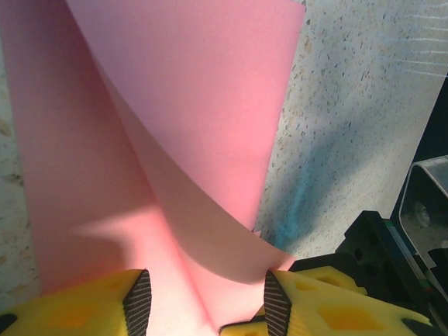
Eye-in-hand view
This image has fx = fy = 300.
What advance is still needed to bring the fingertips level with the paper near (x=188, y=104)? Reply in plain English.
In the gripper's forward direction, the gap from the tips to the paper near (x=188, y=104) measures 2.2 cm.
